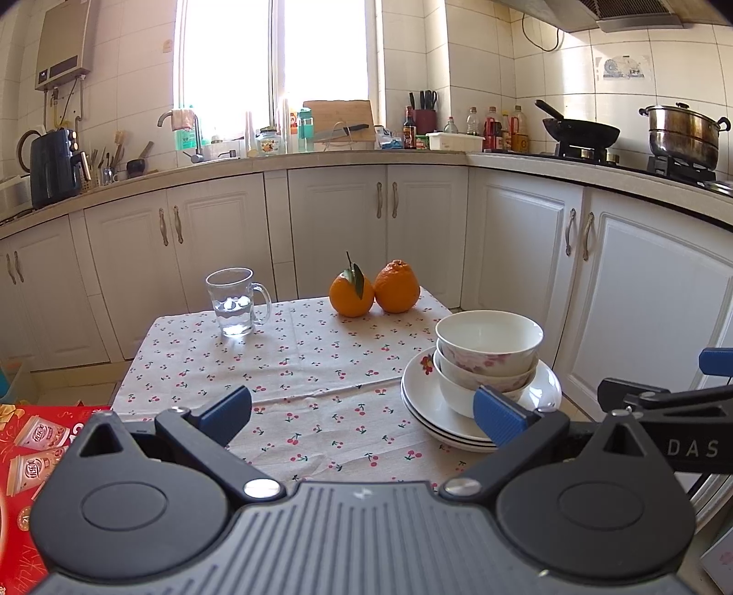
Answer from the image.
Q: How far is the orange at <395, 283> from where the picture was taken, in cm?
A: 57.9 cm
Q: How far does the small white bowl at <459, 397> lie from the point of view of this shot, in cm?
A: 30.6 cm
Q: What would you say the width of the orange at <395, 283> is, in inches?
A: 3.1 in
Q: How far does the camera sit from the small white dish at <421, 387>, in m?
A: 0.377 m
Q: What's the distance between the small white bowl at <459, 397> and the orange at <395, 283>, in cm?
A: 30.2 cm
